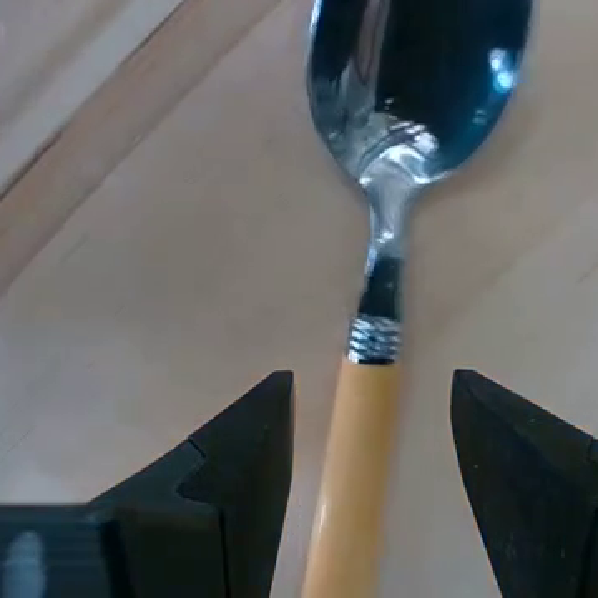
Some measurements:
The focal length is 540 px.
- the spoon @ (402, 151) distance along gripper axis: 2.3 cm
- the spoon @ (402, 151) up/down from approach axis (gripper frame): 4.6 cm up
- the spoon @ (402, 151) lateral offset from jaws: 0.5 cm to the right
